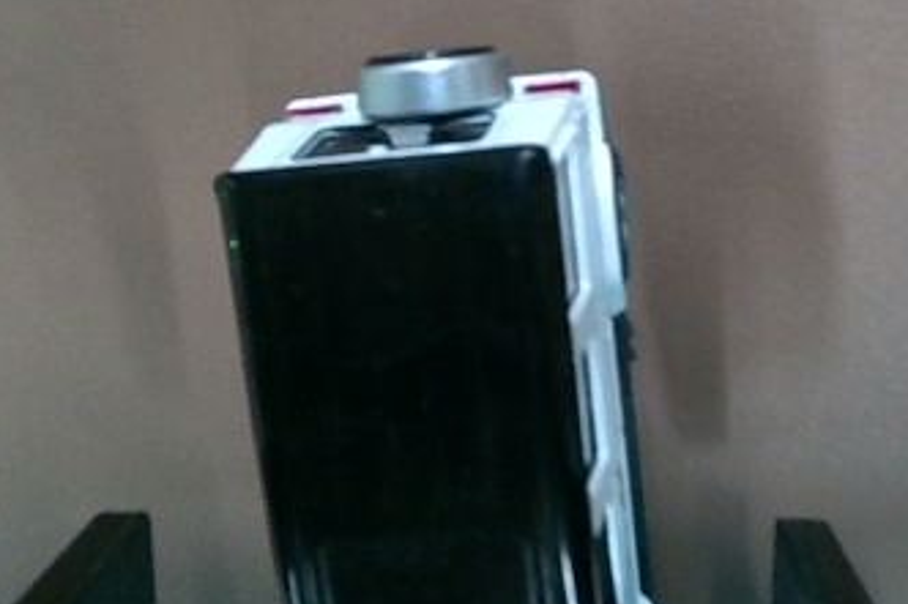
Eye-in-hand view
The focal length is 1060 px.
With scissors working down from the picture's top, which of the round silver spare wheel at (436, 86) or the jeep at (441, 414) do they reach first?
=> The round silver spare wheel
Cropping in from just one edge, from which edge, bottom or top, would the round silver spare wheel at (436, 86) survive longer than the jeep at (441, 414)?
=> Bottom
